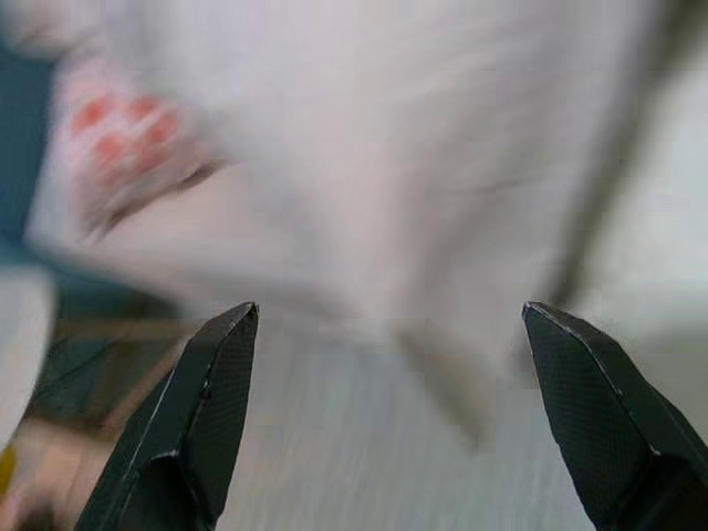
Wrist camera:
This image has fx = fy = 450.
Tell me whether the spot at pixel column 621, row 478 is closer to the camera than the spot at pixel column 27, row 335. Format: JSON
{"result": true}
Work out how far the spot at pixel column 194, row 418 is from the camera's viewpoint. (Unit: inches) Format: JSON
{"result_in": 2.7}
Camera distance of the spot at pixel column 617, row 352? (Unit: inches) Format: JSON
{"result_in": 3.3}
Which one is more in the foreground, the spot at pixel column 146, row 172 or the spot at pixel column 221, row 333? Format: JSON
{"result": "spot at pixel column 221, row 333"}
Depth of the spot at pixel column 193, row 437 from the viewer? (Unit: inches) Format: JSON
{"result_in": 2.7}
